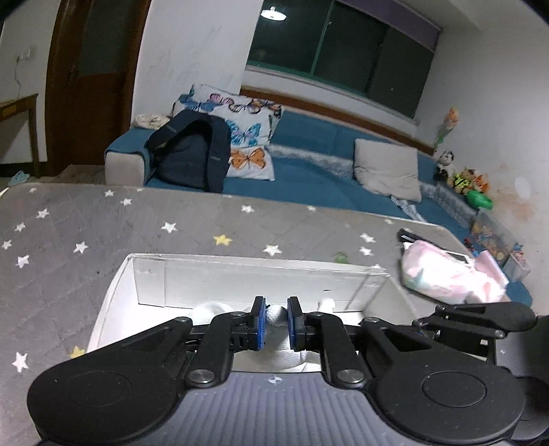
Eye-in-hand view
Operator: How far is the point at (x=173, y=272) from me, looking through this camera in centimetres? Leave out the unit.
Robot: 21.9
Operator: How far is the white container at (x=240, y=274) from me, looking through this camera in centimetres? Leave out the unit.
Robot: 23.6
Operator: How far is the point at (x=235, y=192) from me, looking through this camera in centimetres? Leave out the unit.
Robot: 122.0
